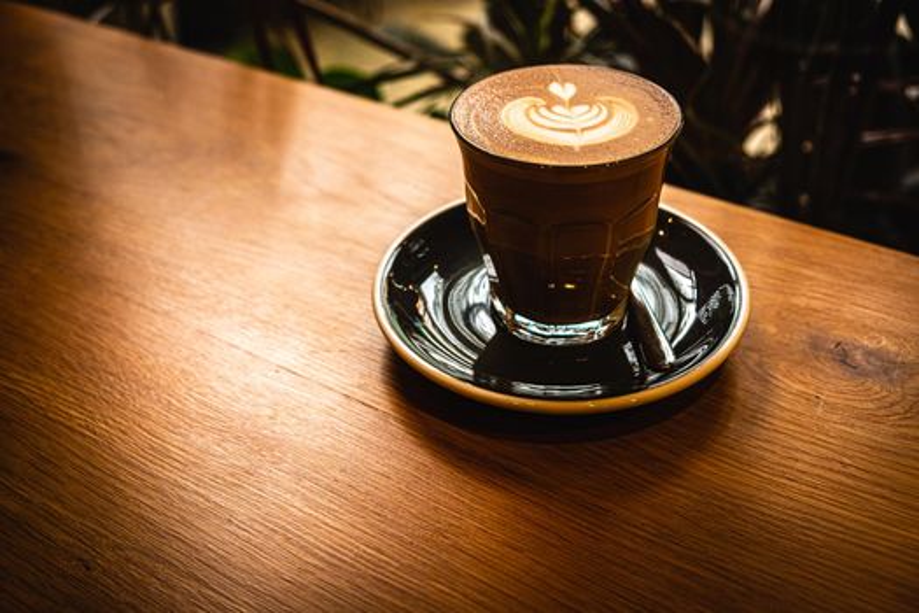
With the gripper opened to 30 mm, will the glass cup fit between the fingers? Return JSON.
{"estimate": false}
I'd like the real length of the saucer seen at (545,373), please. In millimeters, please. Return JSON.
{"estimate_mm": 139}
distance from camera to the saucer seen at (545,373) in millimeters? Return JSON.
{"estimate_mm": 493}
